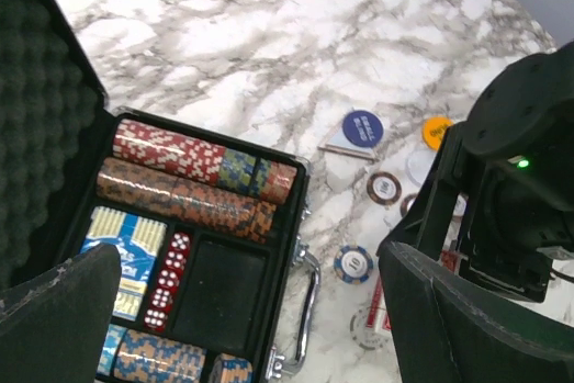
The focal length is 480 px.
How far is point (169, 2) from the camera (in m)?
0.579
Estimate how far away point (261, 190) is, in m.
0.458
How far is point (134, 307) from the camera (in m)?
0.406
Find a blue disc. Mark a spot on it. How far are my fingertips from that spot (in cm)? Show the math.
Where the fingertips would meet: at (252, 253), depth ≈ 14.9 cm
Blue disc: at (362, 127), depth ≈ 54.6 cm
Ahead = object depth - fingertip depth = 54.6 - 14.9 = 39.7 cm
Right of the fingertips ≈ 10.7 cm
Down from the fingertips ≈ -9.3 cm
Straight-line distance = √(ahead² + right² + down²) = √(39.7² + 10.7² + (-9.3)²) = 42.2 cm
